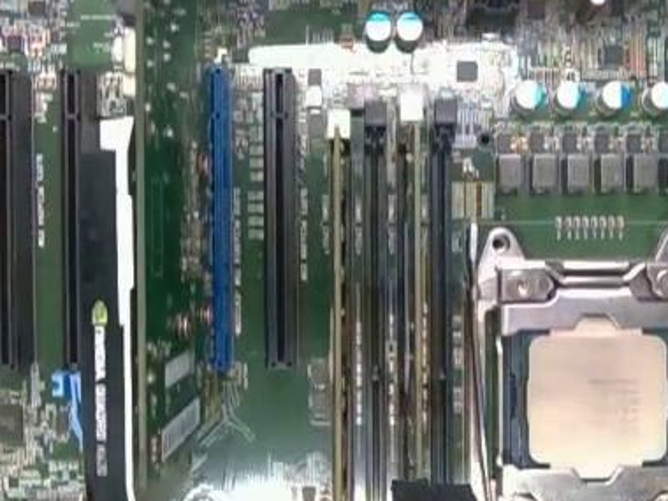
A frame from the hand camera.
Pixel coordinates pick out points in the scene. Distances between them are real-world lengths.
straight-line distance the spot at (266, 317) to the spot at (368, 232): 40 millimeters
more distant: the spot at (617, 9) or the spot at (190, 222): the spot at (617, 9)
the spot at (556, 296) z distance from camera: 208 millimeters
